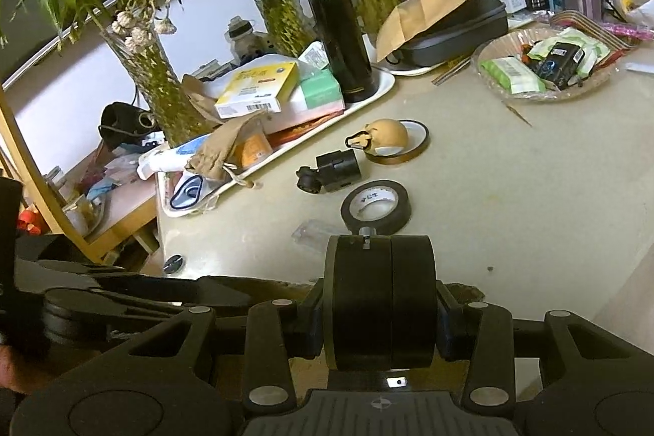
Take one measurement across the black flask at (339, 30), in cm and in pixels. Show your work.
Physical size ~ 6.0 cm
Edge pixels: (320, 36), (358, 25)
Size in the image = sqrt((358 - 320)**2 + (36 - 25)**2) = 40 px
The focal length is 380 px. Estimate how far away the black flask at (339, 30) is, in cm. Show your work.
Depth = focal length * physical size / size in the image = 380 * 6.0 / 40 = 57.0 cm
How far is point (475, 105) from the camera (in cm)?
52.0
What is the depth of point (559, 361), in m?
0.065
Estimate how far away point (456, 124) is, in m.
0.495
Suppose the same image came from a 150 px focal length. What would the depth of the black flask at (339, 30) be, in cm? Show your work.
Depth = focal length * physical size / size in the image = 150 * 6.0 / 40 = 22.5 cm
